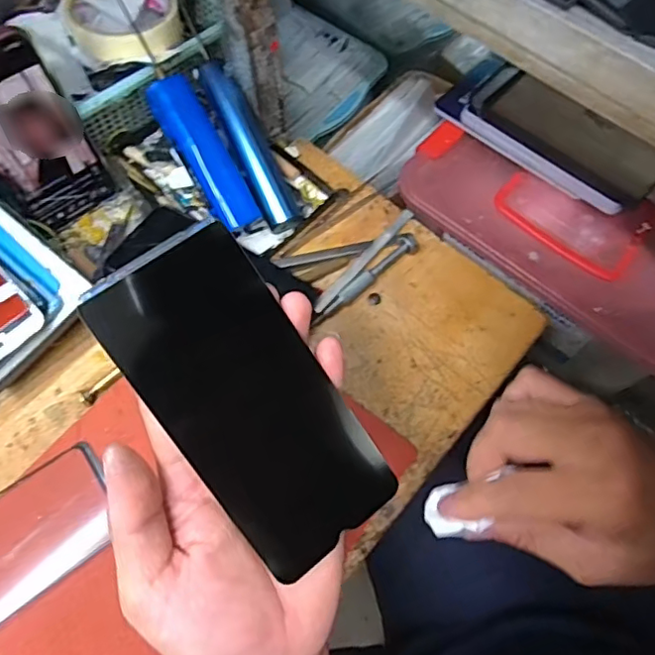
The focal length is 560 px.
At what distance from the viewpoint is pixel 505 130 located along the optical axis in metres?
0.521

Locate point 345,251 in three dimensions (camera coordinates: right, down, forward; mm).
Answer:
(16, -66, 468)

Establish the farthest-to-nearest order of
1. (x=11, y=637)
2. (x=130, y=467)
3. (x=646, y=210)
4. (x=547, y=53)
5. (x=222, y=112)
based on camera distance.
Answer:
1. (x=646, y=210)
2. (x=222, y=112)
3. (x=11, y=637)
4. (x=547, y=53)
5. (x=130, y=467)

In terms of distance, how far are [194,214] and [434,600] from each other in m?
0.384

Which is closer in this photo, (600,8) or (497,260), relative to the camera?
(600,8)

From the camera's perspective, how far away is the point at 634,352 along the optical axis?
462 mm

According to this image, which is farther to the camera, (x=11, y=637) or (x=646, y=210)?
(x=646, y=210)

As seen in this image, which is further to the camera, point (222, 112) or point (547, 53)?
point (222, 112)

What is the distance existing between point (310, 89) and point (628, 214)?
15.37 inches

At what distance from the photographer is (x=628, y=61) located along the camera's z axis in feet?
0.823

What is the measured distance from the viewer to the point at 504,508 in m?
0.279

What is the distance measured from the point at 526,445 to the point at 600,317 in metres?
0.247

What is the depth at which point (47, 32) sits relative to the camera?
47.2 centimetres

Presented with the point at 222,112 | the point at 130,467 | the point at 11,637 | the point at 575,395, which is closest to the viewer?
the point at 130,467

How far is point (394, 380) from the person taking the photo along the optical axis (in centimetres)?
42.7

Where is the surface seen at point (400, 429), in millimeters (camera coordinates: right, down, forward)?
(54, 73, 412)

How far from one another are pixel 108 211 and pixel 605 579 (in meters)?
0.445

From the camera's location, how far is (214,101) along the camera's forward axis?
0.455m

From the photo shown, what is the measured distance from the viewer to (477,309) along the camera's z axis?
44.6cm

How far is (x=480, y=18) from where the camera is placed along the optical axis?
0.292 m

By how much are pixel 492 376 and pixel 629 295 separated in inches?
6.60

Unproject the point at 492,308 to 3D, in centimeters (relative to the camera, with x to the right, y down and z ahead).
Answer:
(13.5, -1.6, 44.5)

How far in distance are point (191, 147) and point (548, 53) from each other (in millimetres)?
275
